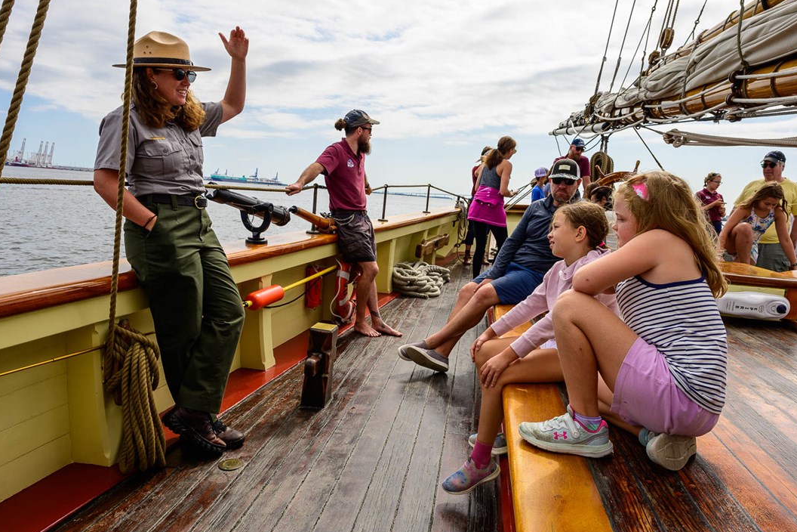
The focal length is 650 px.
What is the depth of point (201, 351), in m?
2.273
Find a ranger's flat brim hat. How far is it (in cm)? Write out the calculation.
Position in the image: (162, 53)
Endpoints: (112, 66), (209, 68)
Size in the image = √((209 - 112)² + (68 - 66)²) = 97 px
Real size ≈ 30.6 cm
Distance = focal length · real size / size in the image = 650 · 30.6 / 97 = 205.1 cm
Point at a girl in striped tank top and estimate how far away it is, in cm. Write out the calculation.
Position in the image: (649, 337)
Endpoints: (610, 452), (675, 177)
Size in the image = √((675 - 610)² + (452 - 177)²) = 283 px
Real size ≈ 74.2 cm
Distance = focal length · real size / size in the image = 650 · 74.2 / 283 = 170.4 cm
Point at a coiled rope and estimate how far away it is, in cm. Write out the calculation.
Position in the image: (136, 398)
Endpoints: (126, 320), (143, 469)
Size in the image = √((143 - 126)² + (469 - 320)²) = 150 px
Real size ≈ 48.6 cm
Distance = focal length · real size / size in the image = 650 · 48.6 / 150 = 210.6 cm
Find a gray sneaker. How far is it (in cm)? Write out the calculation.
Position in the image: (567, 437)
Endpoints: (521, 429), (610, 443)
Size in the image = √((610 - 521)² + (443 - 429)²) = 90 px
Real size ≈ 24.8 cm
Distance = focal length · real size / size in the image = 650 · 24.8 / 90 = 179.1 cm
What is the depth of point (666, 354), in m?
1.703
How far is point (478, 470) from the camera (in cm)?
203.0
